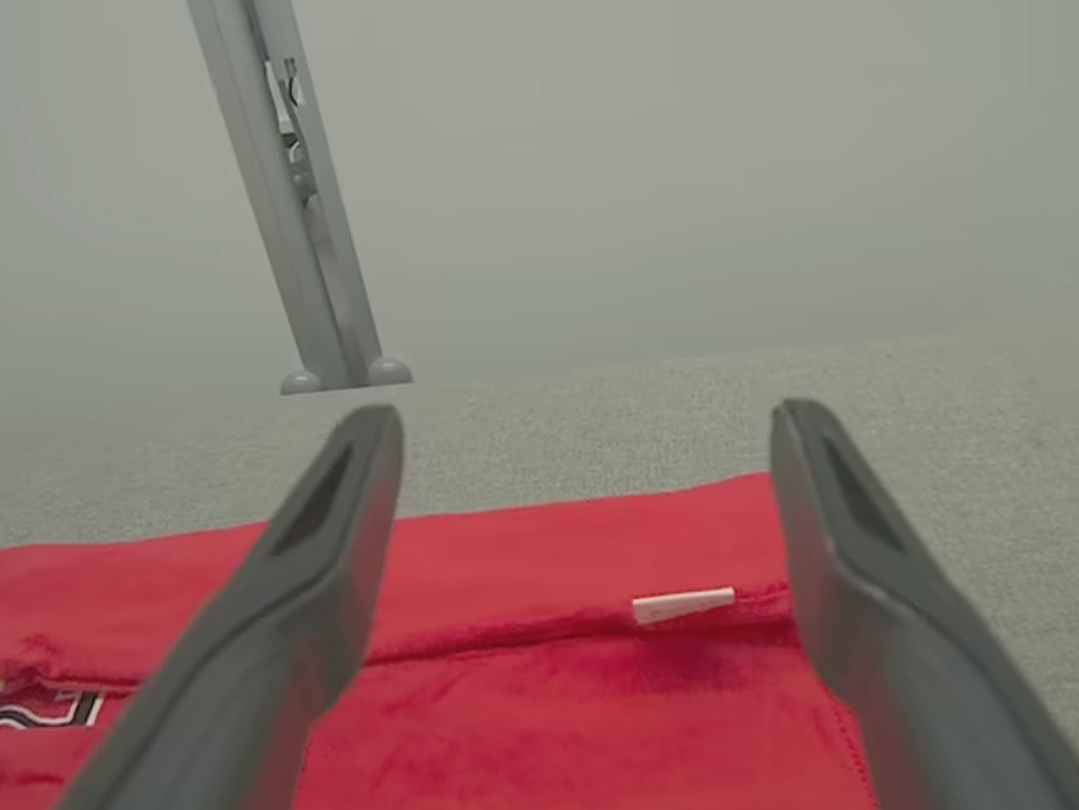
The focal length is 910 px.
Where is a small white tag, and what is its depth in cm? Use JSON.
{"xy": [653, 607], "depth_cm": 24.2}
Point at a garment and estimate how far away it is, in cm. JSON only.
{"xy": [579, 764], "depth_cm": 22.3}
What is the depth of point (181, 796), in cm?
6.2
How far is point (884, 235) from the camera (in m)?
0.716
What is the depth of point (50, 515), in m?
0.388
